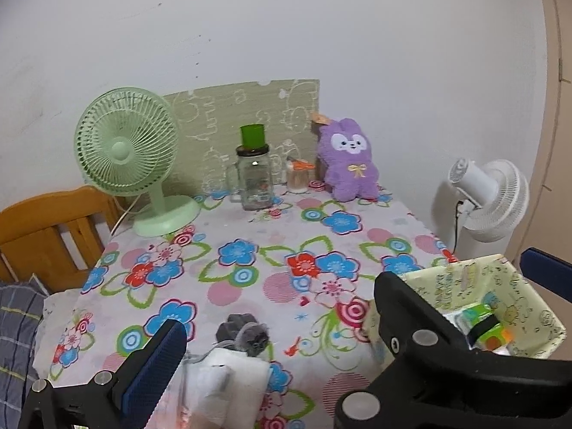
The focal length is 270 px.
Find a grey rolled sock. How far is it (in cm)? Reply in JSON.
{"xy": [245, 333], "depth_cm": 28.1}
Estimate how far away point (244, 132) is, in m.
0.501
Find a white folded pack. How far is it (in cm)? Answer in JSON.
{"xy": [234, 389], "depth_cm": 23.6}
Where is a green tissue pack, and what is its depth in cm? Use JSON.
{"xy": [484, 327], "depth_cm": 26.0}
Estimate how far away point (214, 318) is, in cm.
34.4
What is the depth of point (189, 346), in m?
0.304
